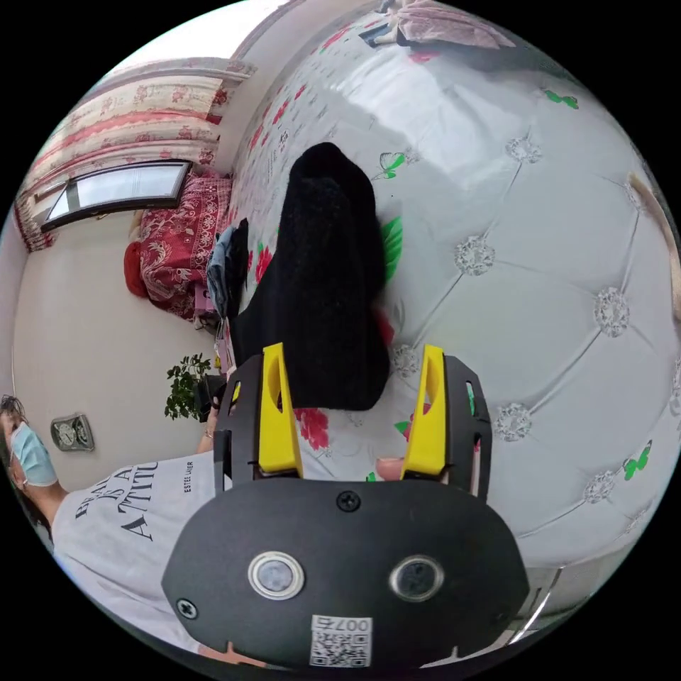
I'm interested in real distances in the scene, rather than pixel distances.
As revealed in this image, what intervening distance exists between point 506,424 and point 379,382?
0.462 ft

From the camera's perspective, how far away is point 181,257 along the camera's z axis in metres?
1.001

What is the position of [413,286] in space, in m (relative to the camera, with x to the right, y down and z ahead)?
(0.072, -0.062, 0.189)

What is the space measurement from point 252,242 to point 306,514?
0.845 metres

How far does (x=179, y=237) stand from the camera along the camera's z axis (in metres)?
1.003

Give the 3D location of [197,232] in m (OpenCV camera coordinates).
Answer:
(-1.063, -0.850, 1.080)

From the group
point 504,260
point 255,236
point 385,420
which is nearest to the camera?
point 504,260

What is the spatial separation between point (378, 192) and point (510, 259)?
0.588 feet

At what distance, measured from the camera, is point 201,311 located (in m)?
1.235

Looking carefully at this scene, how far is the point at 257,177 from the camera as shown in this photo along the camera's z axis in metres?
0.634

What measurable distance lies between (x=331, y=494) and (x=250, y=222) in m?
0.945

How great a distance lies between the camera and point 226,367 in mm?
1283

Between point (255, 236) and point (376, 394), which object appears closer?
point (376, 394)

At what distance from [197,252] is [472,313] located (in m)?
1.593

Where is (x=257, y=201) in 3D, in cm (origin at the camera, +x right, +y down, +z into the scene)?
(-33.0, -57.1, 61.1)

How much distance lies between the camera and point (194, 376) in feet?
3.760

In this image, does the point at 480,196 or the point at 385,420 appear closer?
the point at 480,196

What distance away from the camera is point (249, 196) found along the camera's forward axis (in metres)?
0.723

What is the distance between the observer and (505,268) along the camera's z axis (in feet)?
0.392

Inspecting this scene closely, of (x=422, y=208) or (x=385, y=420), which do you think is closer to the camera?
(x=422, y=208)

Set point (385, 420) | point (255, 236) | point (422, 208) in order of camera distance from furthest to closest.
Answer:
1. point (255, 236)
2. point (385, 420)
3. point (422, 208)

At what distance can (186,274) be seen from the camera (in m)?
1.047

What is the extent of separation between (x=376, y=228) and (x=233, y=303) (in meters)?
0.846
